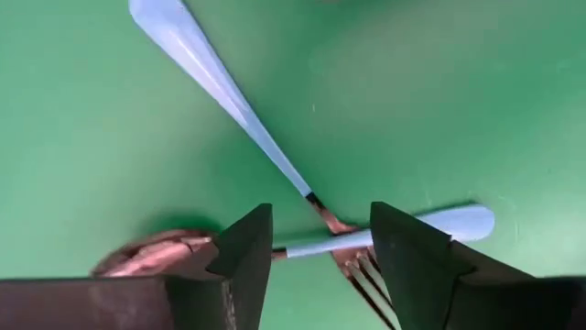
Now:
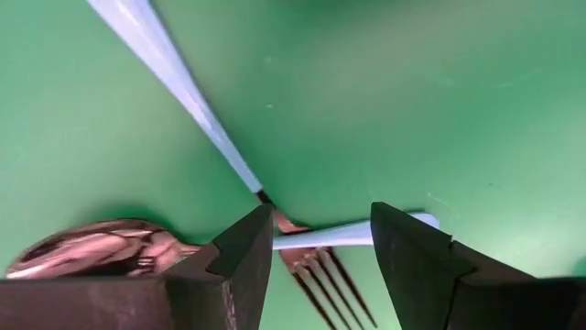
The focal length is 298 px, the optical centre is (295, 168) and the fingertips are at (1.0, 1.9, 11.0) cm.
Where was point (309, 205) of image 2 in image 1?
[361, 205]
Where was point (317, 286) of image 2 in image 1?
[372, 286]
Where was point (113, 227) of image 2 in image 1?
[175, 237]
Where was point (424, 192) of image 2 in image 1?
[479, 185]
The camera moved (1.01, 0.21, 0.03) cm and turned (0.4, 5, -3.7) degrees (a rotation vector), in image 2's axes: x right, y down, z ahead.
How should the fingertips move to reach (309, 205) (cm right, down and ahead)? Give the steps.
In image 1: (361, 205)
Lens distortion: small
Corrected for the turn = (361, 205) rotated by (-0.4, -5, 3.7) degrees = (332, 210)
Disparity in x = 332 - 309 = 23 px
Pixels from centre = 332 - 295 = 37 px
Depth = (focal length * move right - pixels from centre * move ahead) / disparity = (298 * 1.01 - 37 * 0.03) / 23 = (300.98 - 1.11) / 23 = 299.87 / 23 = 13.0 cm
Right of the camera = (x - centre x) * depth / focal length = (309 - 295) * 13.0 / 298 = 0.6 cm
Down from the camera = (y - centre y) * depth / focal length = (205 - 168) * 13.0 / 298 = 1.6 cm
From the fingertips = (right, down, depth) - fingertips = (0.6, 1.6, 13.0) - (1.0, 1.9, 11.0) = (-0.4, -0.3, 2.0) cm
Is that point where the fingertips would close? no
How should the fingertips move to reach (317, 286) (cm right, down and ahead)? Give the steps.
In image 1: (372, 286)
Lens distortion: small
Corrected for the turn = (372, 286) rotated by (-0.4, -5, 3.7) degrees = (337, 290)
Disparity in x = 337 - 317 = 20 px
Pixels from centre = 337 - 295 = 42 px
Depth = (focal length * move right - pixels from centre * move ahead) / disparity = (298 * 1.01 - 42 * 0.03) / 20 = (300.98 - 1.26) / 20 = 299.72 / 20 = 15.0 cm
Right of the camera = (x - centre x) * depth / focal length = (317 - 295) * 15.0 / 298 = 1.1 cm
Down from the camera = (y - centre y) * depth / focal length = (286 - 168) * 15.0 / 298 = 5.9 cm
From the fingertips = (right, down, depth) - fingertips = (1.1, 5.9, 15.0) - (1.0, 1.9, 11.0) = (0.1, 4.0, 4.0) cm
Is that point where the fingertips would close? no
